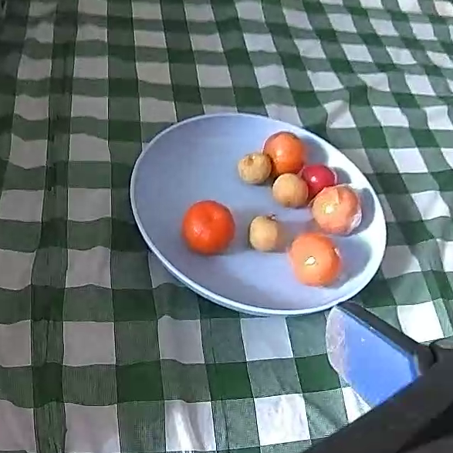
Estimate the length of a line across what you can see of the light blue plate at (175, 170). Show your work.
Physical size ~ 19.1 cm
Edge pixels: (131, 173), (382, 257)
Size in the image = sqrt((382 - 131)**2 + (257 - 173)**2) = 265 px
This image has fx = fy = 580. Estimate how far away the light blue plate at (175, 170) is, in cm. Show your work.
Distance = focal length * physical size / size in the image = 580 * 19.1 / 265 = 41.8 cm
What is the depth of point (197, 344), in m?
0.345
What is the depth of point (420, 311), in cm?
36.9
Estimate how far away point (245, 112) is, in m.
0.517
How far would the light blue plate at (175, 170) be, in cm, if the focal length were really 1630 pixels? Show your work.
Distance = focal length * physical size / size in the image = 1630 * 19.1 / 265 = 117.5 cm
